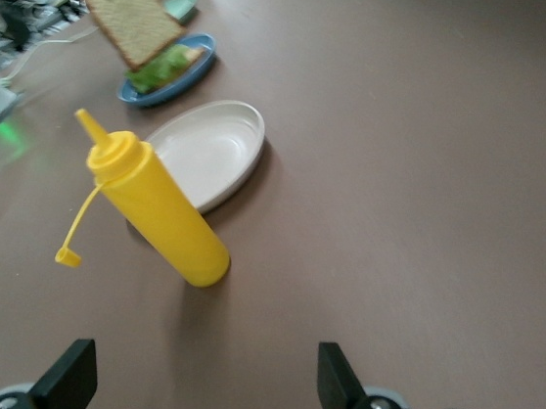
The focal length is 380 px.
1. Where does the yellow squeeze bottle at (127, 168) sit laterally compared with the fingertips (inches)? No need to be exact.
2 in left.
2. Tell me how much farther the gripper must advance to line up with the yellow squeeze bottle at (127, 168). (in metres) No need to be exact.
0.08 m.
